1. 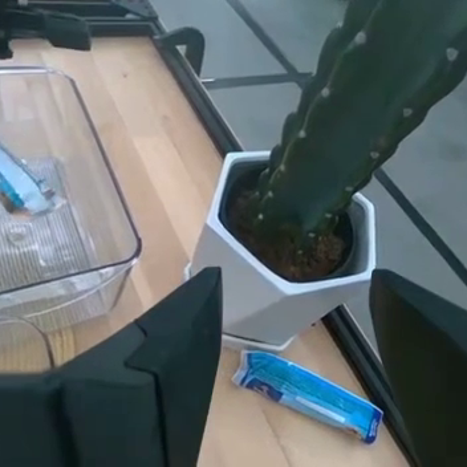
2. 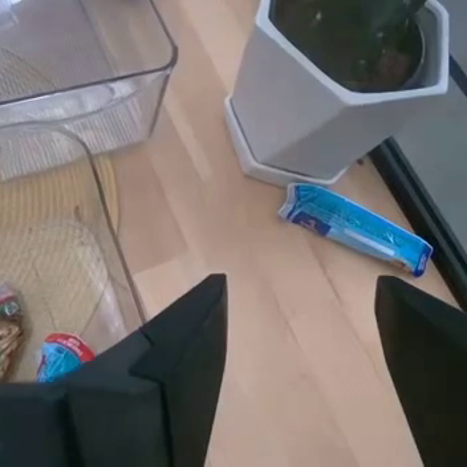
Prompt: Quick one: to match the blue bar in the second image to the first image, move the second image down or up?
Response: down

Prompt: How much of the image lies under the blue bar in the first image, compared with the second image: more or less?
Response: less

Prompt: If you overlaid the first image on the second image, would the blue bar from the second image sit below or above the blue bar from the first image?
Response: above

